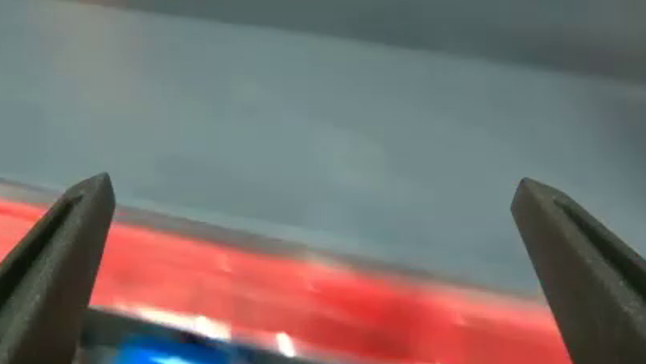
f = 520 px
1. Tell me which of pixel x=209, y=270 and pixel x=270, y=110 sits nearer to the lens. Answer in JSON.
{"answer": "pixel x=209, y=270"}
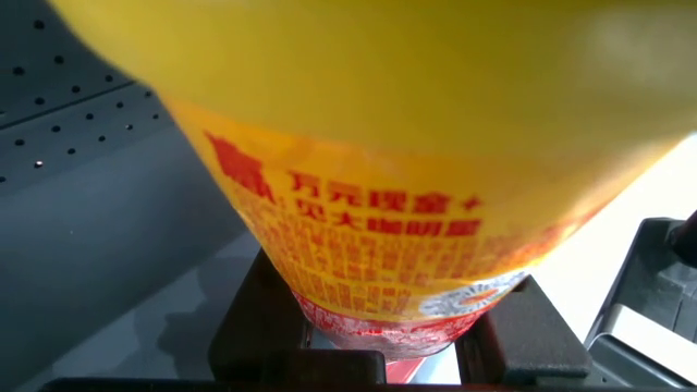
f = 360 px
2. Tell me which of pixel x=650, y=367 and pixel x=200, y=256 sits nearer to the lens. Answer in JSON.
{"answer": "pixel x=200, y=256"}
